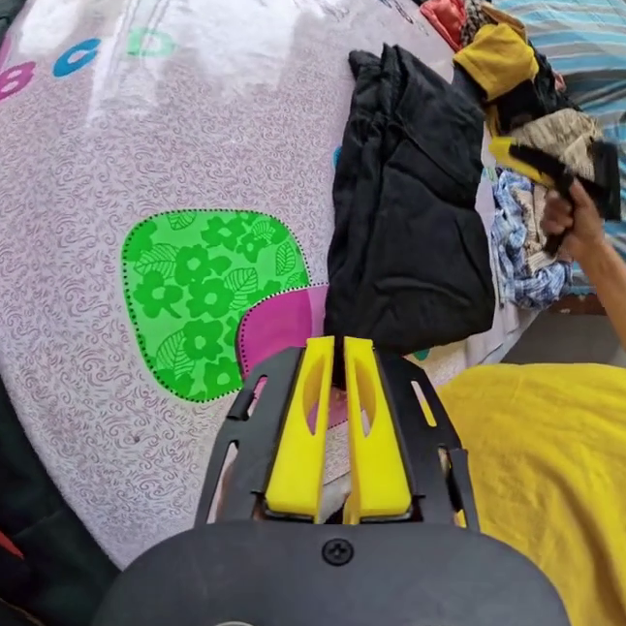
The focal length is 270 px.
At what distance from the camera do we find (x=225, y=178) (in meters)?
0.161

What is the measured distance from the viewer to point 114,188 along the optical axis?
0.116 meters

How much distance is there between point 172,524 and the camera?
116 millimetres

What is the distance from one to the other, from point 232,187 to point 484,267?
0.904 feet

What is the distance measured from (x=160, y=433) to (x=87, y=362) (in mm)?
52

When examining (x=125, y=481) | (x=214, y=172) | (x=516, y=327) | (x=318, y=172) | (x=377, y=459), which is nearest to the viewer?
(x=377, y=459)

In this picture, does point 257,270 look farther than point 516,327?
No

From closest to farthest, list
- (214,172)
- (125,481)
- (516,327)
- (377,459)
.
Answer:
1. (377,459)
2. (125,481)
3. (214,172)
4. (516,327)

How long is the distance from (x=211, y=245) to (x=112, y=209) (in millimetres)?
60

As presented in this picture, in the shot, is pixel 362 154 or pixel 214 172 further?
pixel 362 154

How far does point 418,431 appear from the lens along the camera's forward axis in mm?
74

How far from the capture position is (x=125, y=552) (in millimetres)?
98

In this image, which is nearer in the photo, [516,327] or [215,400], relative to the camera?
[215,400]

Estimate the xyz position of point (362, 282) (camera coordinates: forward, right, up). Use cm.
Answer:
(20.3, 3.7, 2.3)

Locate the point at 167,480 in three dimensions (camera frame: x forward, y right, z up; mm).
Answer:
(119, -82, -88)

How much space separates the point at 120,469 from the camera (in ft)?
0.348

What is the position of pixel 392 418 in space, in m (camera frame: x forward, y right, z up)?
(0.079, 0.025, -0.033)

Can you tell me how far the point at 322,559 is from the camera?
0.040m

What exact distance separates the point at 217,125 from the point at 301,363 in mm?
168

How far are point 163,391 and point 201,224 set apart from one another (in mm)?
95

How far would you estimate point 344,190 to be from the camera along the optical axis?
0.693 ft

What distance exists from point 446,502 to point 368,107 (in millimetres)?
295

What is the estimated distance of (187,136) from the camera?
0.471 ft
